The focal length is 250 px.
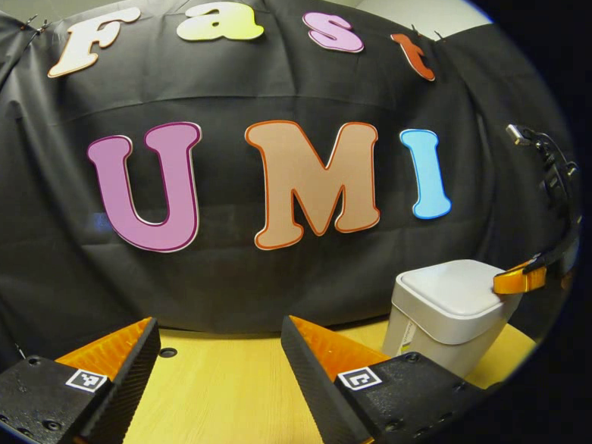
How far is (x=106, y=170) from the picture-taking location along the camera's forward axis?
0.387 m

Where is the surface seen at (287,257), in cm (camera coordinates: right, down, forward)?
(-1.6, 9.1, 53.9)

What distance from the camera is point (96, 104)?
0.373 m

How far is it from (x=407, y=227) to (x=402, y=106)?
392 mm

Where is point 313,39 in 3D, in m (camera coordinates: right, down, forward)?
(0.115, -0.620, 0.545)

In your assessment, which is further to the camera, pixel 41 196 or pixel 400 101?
pixel 400 101

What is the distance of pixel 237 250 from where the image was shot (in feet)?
1.660

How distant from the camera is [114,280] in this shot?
450mm

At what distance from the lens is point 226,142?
1.512 ft

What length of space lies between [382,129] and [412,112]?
176mm

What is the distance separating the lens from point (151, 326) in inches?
4.46

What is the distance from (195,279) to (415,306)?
447 mm

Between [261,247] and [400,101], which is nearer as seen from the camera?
[261,247]

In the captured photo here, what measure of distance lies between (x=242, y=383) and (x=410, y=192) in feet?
2.014

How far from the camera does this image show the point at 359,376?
76 millimetres

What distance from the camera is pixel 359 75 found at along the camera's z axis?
0.560 m

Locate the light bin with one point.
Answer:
[445, 313]

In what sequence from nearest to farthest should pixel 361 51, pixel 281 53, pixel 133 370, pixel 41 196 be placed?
pixel 133 370 → pixel 41 196 → pixel 281 53 → pixel 361 51
